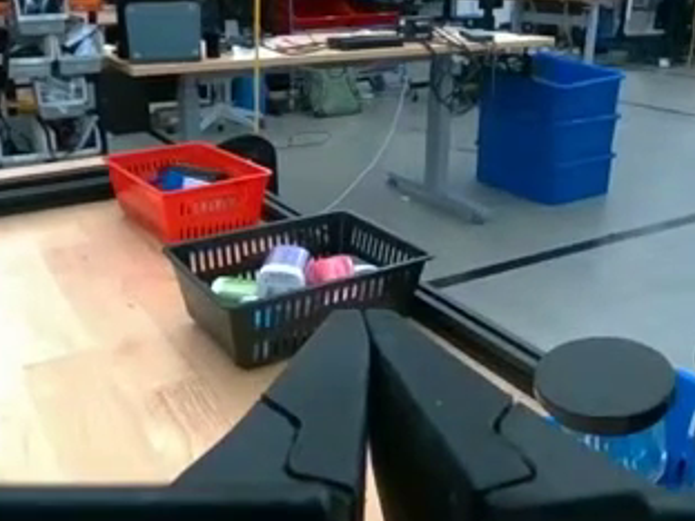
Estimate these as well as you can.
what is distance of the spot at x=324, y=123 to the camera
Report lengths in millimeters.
4276 mm.
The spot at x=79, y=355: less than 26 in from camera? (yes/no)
Yes.
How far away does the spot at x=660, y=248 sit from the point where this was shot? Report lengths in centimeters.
266 cm.
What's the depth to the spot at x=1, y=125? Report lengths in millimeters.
2033 mm.
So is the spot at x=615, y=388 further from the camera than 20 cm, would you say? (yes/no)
Yes.
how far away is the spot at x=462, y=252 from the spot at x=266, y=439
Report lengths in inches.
102 in.
